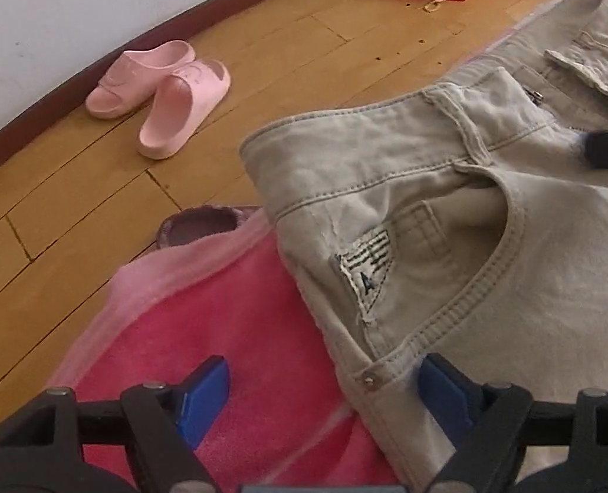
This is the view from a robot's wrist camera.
What's the depth to the surface at (64, 37)? (in centimeters) Format: JSON
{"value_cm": 68.1}
Which is closer: the surface at (533, 58), the surface at (269, 188)? Format: JSON
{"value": "surface at (269, 188)"}
How far is the surface at (264, 456) from where the picture was taken? (in centimeters) Format: JSON
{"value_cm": 14.6}
Estimate how far from the lens the surface at (70, 200) is. (in centimeters) Format: JSON
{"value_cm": 72.2}
what is distance between the surface at (64, 37) and the surface at (533, 58)
(in centimeters) Format: JSON
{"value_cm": 78.9}
Give me the depth of the surface at (306, 106). (in centimeters) Format: JSON
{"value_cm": 83.9}
How far from the camera would you say the surface at (86, 121) is? (in centimeters) Format: JSON
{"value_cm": 79.1}
